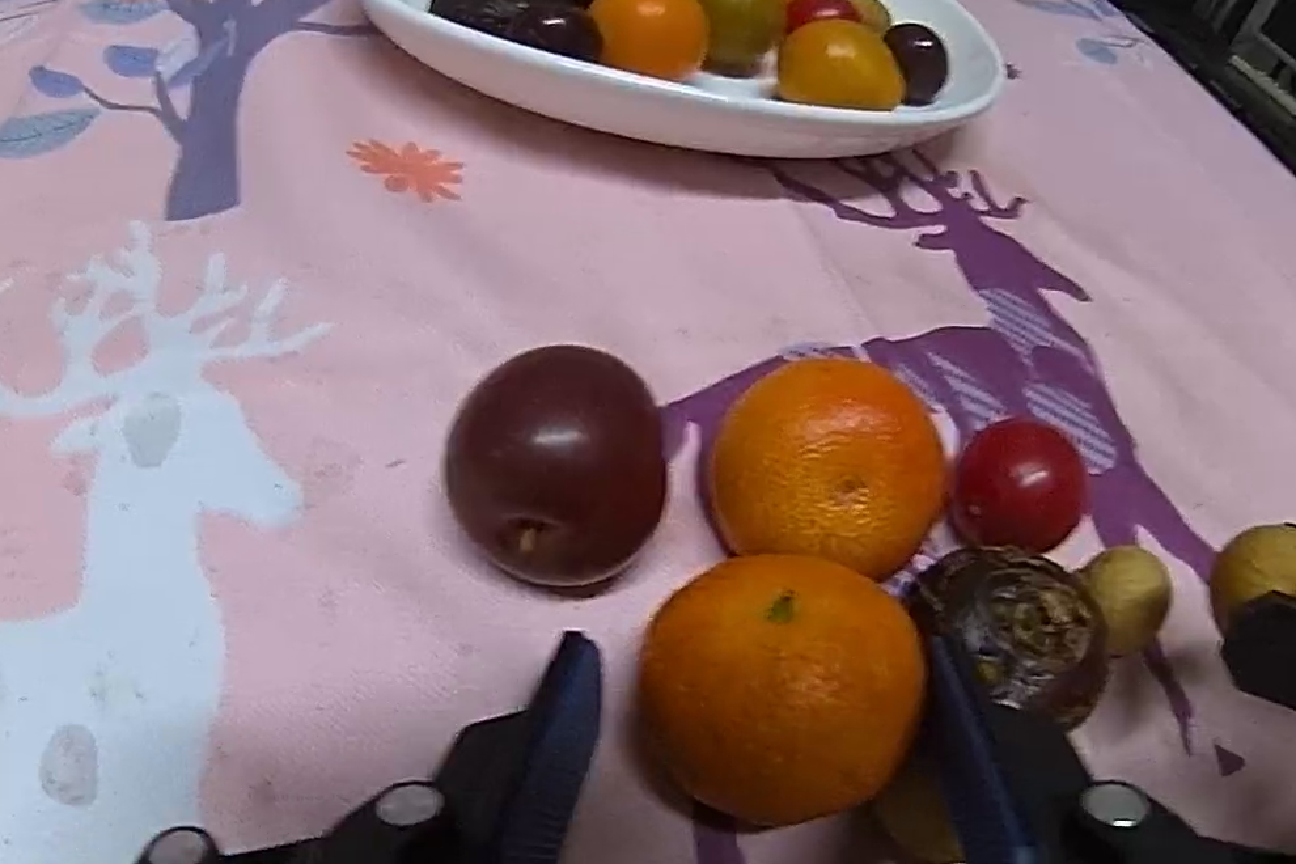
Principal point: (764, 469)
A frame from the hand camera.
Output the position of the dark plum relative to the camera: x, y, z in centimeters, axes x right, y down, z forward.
(-3.0, 0.4, 11.9)
